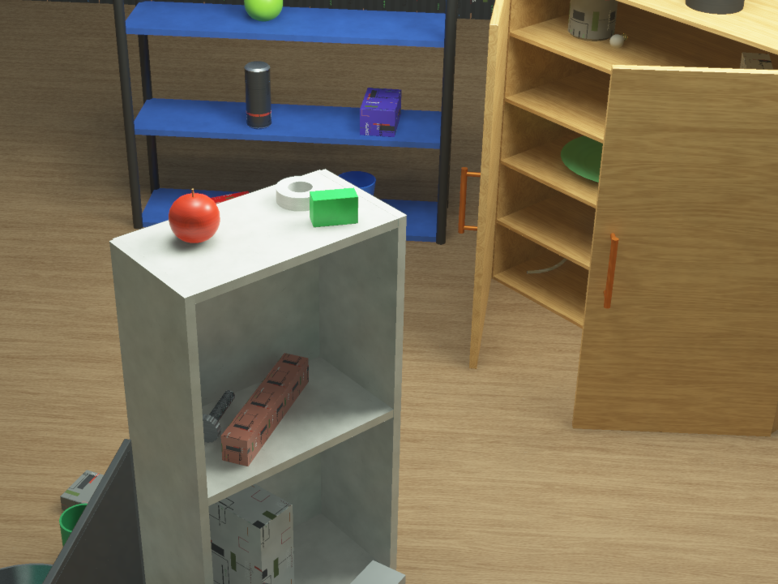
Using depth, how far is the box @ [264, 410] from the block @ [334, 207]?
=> About 0.30 m.
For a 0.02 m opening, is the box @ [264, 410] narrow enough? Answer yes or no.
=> No.
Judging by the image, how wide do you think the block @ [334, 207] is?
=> About 0.06 m.
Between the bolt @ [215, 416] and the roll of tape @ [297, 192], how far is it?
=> About 0.32 m.
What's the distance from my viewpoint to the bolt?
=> About 1.74 m.
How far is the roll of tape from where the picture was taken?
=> About 1.67 m.
